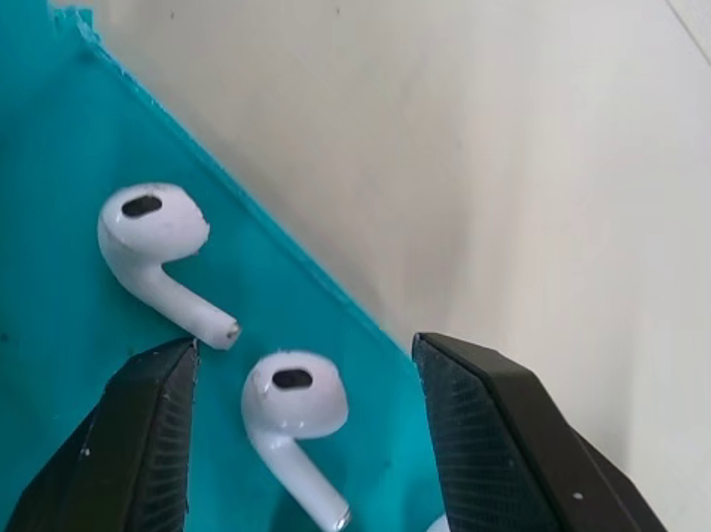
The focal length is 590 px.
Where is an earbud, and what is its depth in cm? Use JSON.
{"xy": [292, 399], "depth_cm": 9.3}
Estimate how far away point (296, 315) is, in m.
0.112
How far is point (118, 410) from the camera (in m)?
0.077
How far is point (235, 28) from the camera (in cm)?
12.0
